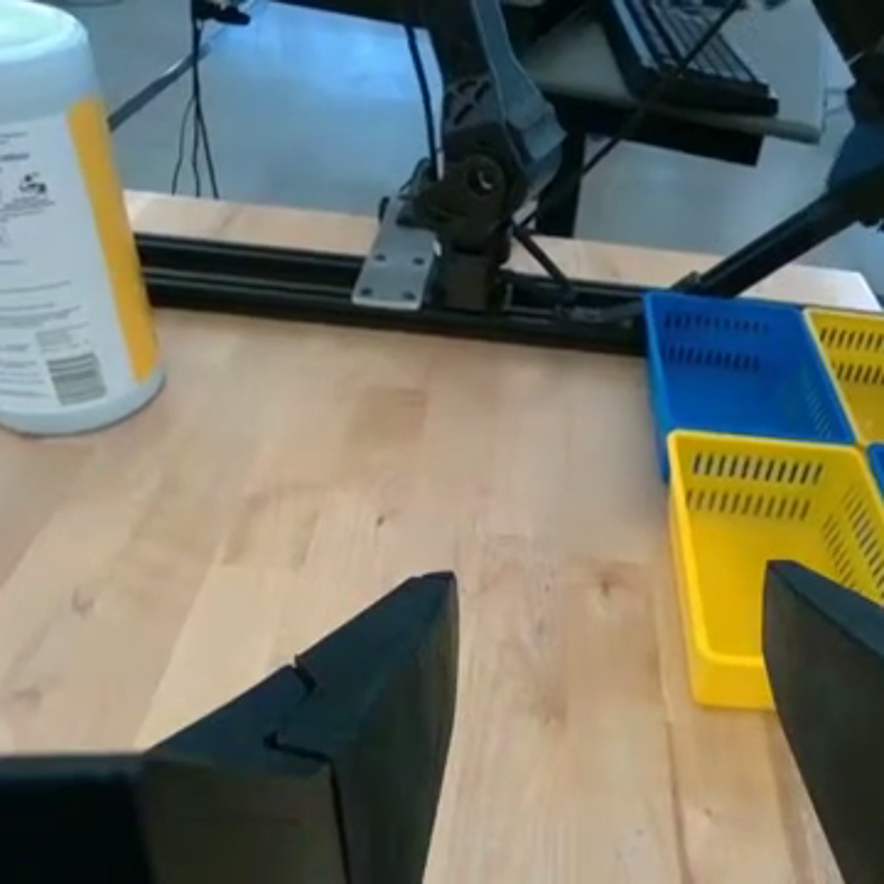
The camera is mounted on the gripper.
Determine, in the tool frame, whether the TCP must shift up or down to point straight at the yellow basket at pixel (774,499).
down

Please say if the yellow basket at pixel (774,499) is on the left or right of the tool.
right

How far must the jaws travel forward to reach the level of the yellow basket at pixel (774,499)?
about 13.0in

